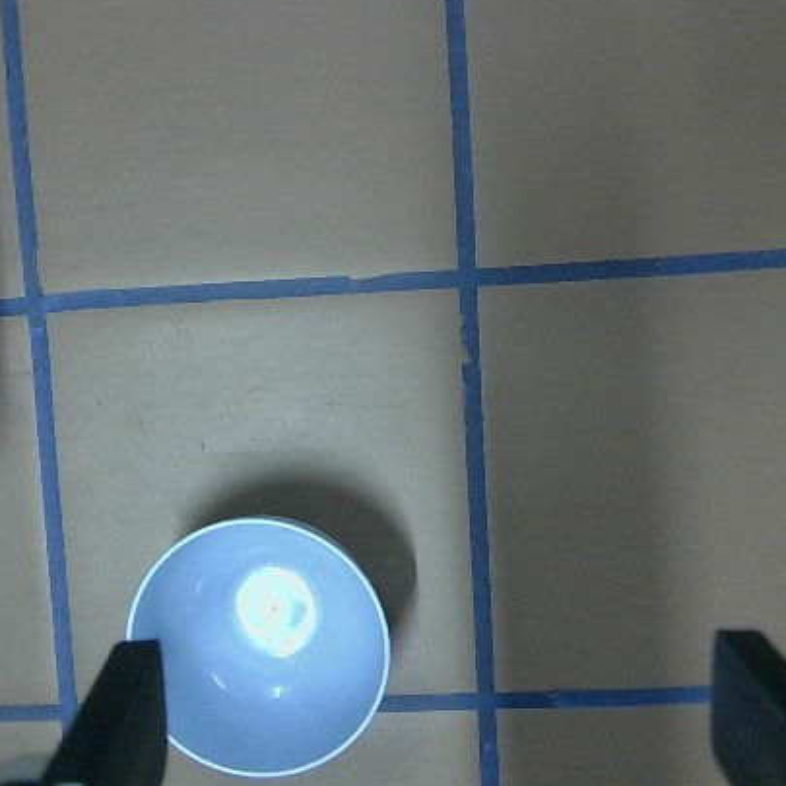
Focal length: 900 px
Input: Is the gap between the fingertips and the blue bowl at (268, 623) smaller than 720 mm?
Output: Yes
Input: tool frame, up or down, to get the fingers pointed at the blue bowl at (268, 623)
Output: Down
